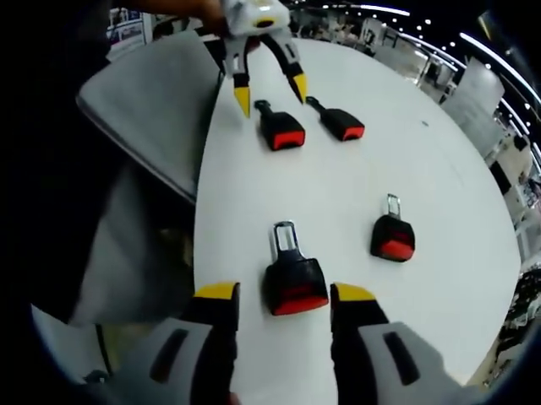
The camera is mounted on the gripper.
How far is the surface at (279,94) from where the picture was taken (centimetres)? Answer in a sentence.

The z-distance from the camera to the surface at (279,94) is 33.6 centimetres.

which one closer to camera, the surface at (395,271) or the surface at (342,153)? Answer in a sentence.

Of the surface at (395,271) and the surface at (342,153), nearest the camera position is the surface at (395,271).

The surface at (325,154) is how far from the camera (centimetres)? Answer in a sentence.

The estimated depth of the surface at (325,154) from the camera is 24.7 centimetres.

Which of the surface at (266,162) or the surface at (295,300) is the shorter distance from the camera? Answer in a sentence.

Between the surface at (266,162) and the surface at (295,300), the lens is nearest to the surface at (295,300).

